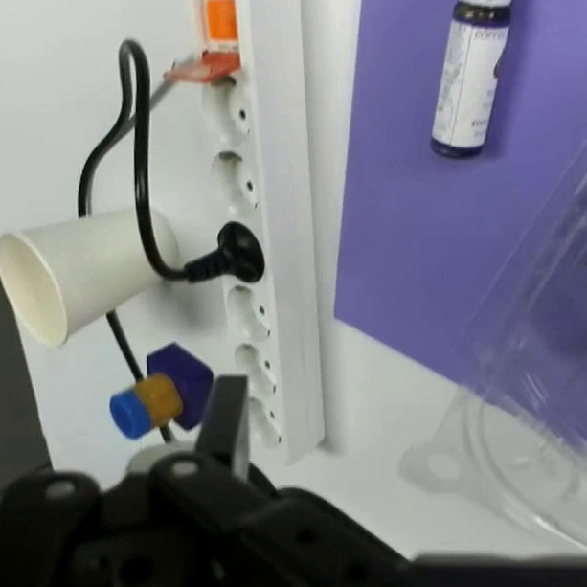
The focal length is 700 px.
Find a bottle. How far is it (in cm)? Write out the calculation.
Location: (482, 11)
Edges: (445, 60), (499, 69)
Apparent size = sqrt((499 - 445)^2 + (69 - 60)^2) = 55 px
Actual size: about 2.3 cm
Distance = focal length * actual size / apparent size = 700 * 2.3 / 55 = 29.3 cm
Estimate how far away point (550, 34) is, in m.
0.290
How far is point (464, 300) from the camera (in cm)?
37.4
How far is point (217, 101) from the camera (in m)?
0.398
